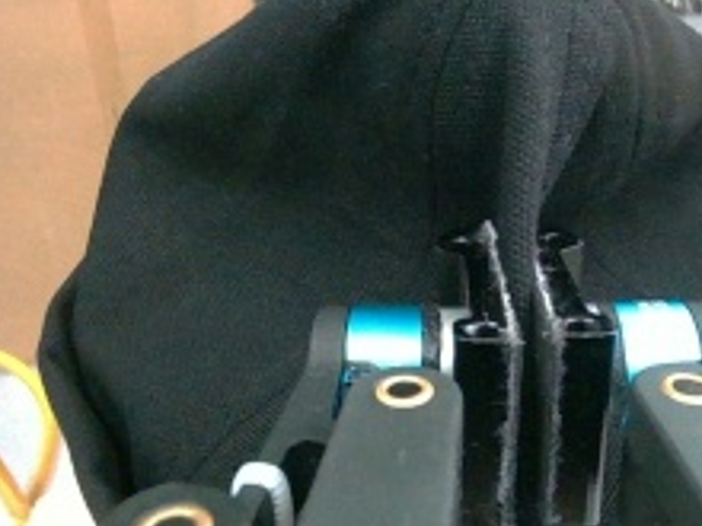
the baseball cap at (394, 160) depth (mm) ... 151
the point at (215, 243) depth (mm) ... 167
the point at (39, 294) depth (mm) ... 1742
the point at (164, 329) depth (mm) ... 167
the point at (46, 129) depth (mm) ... 1588
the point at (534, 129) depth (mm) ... 122
